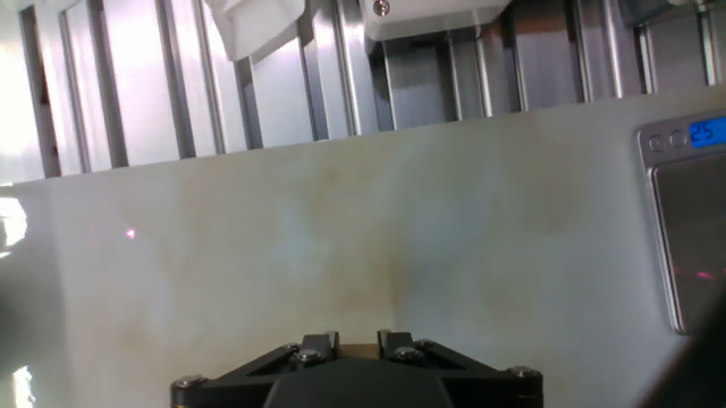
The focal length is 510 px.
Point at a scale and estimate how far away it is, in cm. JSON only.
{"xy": [682, 142], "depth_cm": 29.9}
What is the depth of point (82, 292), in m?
0.30
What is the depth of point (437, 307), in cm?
30.6
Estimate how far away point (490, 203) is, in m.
0.30
